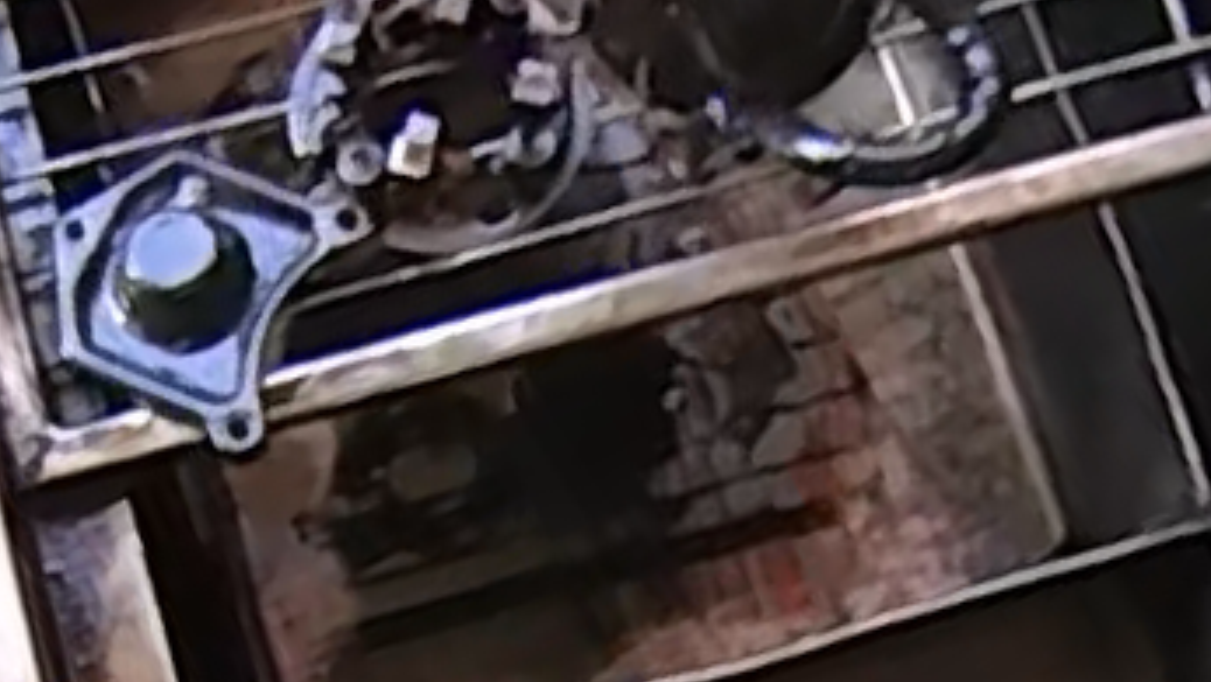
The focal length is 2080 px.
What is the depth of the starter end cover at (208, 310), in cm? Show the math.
Endpoints: (348, 195), (218, 451)
Actual span: about 7.0 cm
Span in pixels = sqrt((348 - 218)^2 + (451 - 195)^2) = 287 px
Distance from the camera = focal length * actual span / span in pixels = 2080 * 7.0 / 287 = 50.7 cm
